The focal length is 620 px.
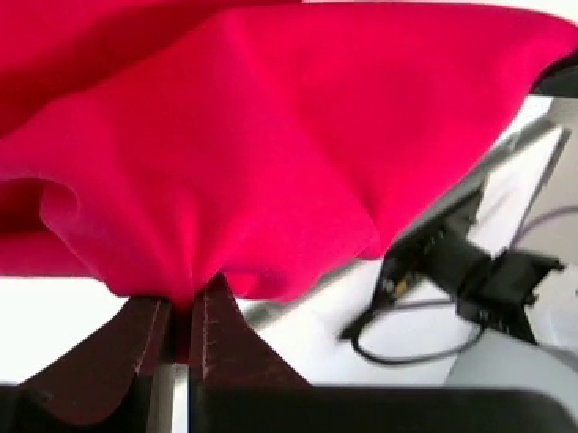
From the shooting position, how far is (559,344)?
606mm

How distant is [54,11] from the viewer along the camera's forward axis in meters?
0.239

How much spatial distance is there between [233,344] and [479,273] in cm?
61.0

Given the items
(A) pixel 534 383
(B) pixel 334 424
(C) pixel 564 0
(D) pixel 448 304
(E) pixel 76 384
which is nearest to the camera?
(B) pixel 334 424

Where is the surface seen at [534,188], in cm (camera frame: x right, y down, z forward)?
(34.1, -4.0, 91.3)

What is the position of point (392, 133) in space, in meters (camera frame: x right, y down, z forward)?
(0.037, -0.031, 0.233)

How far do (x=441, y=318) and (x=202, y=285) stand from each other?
820 millimetres

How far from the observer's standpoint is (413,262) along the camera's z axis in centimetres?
70.4

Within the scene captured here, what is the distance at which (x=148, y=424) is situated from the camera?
9.1 centimetres

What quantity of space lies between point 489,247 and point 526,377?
297 mm

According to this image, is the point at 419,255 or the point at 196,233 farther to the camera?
the point at 419,255

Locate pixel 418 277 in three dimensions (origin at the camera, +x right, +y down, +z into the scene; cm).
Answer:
(14.6, 7.0, 73.4)

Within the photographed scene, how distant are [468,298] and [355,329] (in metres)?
0.120

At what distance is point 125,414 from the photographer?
7.0 centimetres

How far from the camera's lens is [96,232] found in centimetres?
14.3

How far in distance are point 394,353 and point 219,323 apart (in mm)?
764

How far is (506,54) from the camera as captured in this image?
25.0cm

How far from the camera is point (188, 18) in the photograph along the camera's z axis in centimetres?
29.2

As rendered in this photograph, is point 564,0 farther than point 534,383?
No

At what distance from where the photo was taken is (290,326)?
554 mm

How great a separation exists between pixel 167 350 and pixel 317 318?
477mm

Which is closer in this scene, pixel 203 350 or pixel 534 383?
pixel 203 350

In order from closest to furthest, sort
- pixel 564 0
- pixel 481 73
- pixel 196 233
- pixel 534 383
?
pixel 196 233 < pixel 481 73 < pixel 564 0 < pixel 534 383
